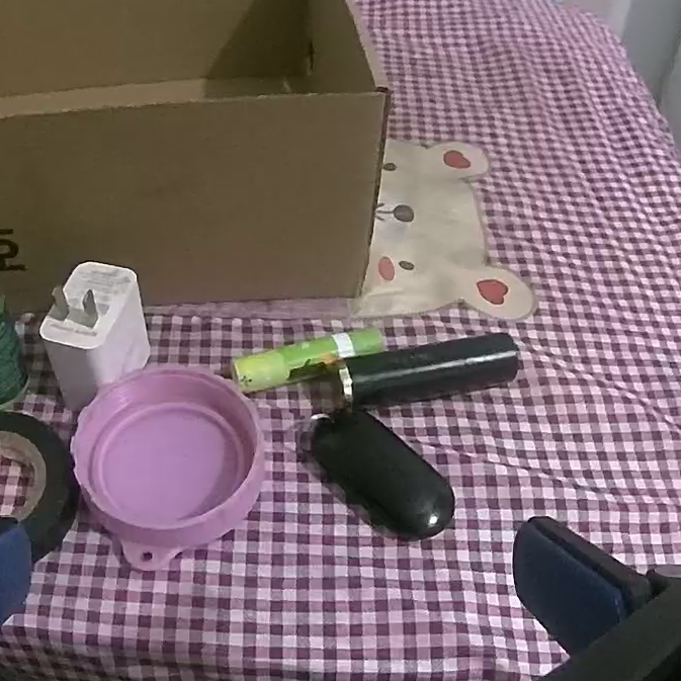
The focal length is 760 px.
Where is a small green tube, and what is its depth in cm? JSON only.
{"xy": [307, 356], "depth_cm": 30.7}
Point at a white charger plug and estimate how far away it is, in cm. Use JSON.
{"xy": [97, 333], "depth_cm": 27.2}
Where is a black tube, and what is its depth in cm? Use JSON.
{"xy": [432, 367], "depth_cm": 29.7}
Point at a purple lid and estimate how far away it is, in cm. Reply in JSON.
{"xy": [170, 457], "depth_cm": 28.5}
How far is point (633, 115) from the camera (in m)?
0.456
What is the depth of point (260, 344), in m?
0.329
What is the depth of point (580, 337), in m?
0.332
